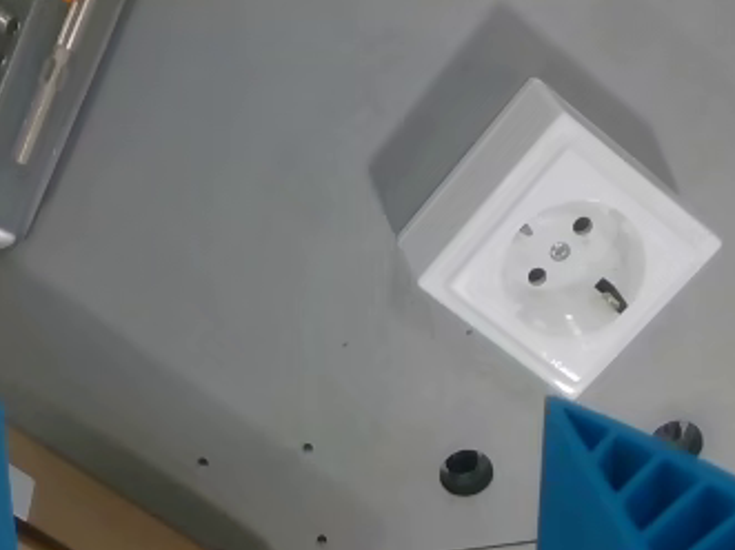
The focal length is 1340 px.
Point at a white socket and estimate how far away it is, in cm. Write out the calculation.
Position in the image: (551, 242)
Edges: (458, 164), (646, 323)
Span in the image = √((646 − 458)² + (323 − 164)²) = 246 px
True span ≈ 7.3 cm
Depth = focal length × true span ÷ span in the image = 1340 × 7.3 ÷ 246 = 39.8 cm
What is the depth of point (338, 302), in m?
0.43
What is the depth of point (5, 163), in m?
0.39
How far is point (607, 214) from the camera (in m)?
0.38
